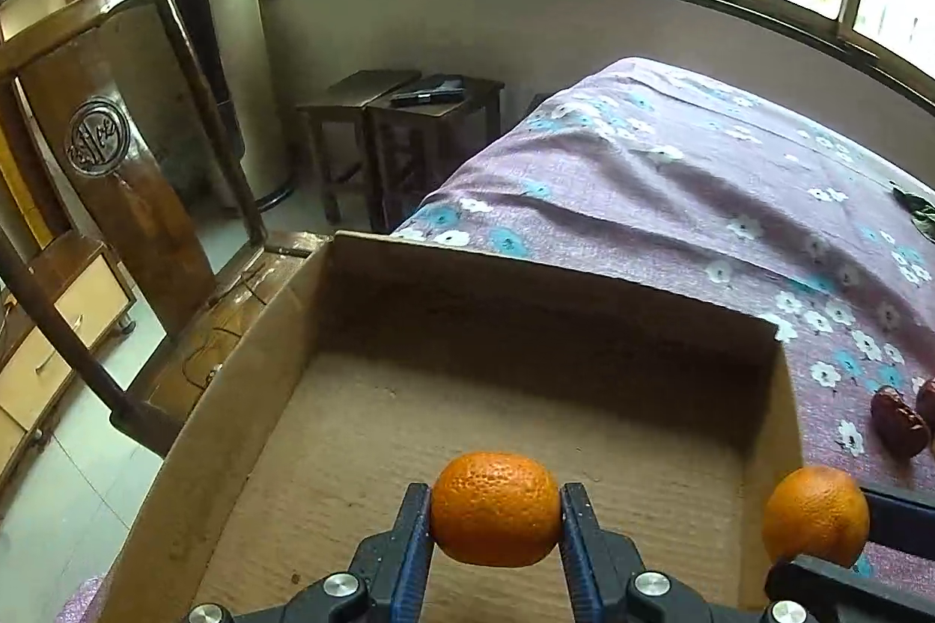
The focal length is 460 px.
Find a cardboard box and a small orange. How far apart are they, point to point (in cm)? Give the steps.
Cardboard box: pixel (395, 356), depth ≈ 19.9 cm
Small orange: pixel (495, 505), depth ≈ 10.4 cm
Gap in the image plane ≈ 5.9 cm
Depth gap = 19.9 − 10.4 = 9.5 cm
Total distance = √(gap in the image plane² + depth gap²) = √(5.9² + 9.5²) = 11.2 cm
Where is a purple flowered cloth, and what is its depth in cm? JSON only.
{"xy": [653, 173], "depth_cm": 32.3}
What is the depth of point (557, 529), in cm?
11.0
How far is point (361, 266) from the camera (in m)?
0.208
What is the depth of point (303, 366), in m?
0.189
